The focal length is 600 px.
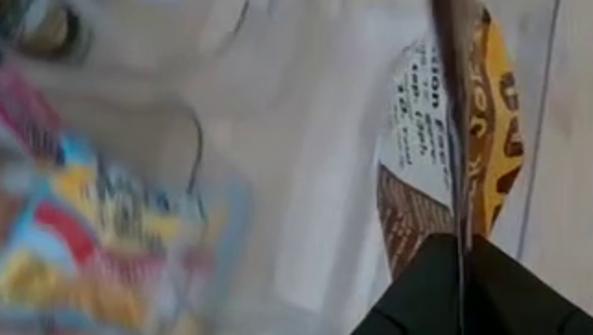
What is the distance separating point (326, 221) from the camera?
0.40 meters

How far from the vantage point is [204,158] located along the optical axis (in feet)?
1.44

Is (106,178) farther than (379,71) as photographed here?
No

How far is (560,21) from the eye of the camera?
1.299ft

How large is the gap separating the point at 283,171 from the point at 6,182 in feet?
0.54

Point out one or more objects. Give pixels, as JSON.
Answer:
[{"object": "orange-and-brown snack packet", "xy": [457, 113]}]

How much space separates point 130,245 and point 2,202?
0.260 ft

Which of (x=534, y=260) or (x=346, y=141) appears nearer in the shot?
(x=534, y=260)

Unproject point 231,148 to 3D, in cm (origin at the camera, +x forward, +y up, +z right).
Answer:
(43.6, 1.3, -4.4)

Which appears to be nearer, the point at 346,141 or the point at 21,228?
the point at 21,228

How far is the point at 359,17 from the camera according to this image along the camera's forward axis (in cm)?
44.0

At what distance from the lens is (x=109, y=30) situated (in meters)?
0.50

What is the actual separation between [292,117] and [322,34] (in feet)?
0.22

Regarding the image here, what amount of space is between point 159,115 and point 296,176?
0.385ft

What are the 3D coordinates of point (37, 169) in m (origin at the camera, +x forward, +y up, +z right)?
(0.388, -0.001, -0.153)

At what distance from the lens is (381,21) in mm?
435

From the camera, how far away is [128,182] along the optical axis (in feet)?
1.24

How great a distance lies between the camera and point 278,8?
461 mm
